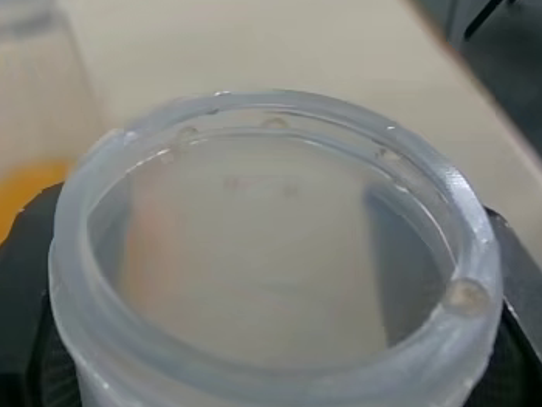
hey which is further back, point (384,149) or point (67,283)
point (384,149)

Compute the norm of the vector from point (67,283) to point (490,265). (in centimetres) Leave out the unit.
4.7

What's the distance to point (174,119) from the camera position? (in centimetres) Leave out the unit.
8.6

